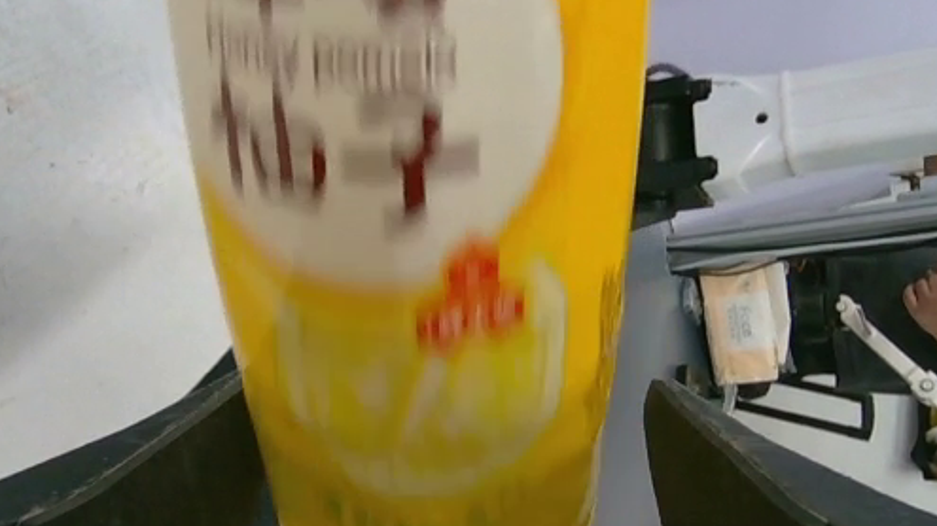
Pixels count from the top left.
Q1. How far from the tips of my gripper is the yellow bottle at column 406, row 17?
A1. 3.4 in away.

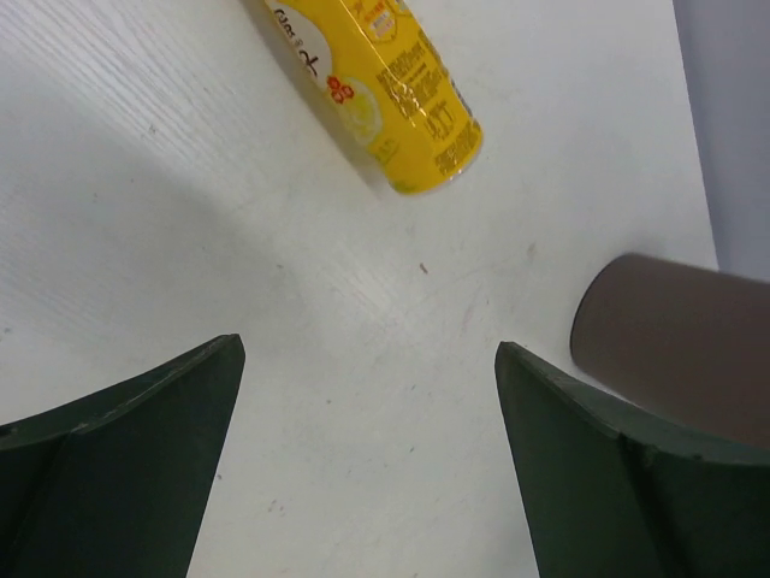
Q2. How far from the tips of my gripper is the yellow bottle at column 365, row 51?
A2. 6.4 in away.

